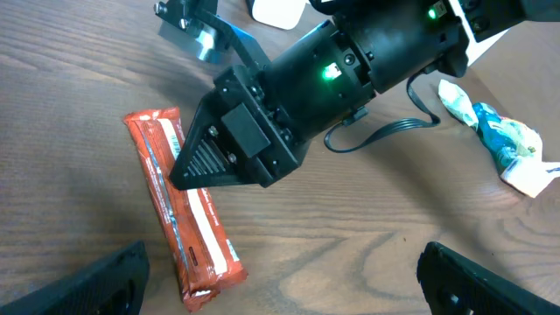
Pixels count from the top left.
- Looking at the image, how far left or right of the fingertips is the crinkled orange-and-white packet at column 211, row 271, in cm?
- 5.1 centimeters left, more or less.
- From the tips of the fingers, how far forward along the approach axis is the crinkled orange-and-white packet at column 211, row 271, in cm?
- The crinkled orange-and-white packet at column 211, row 271: 8.1 centimeters.
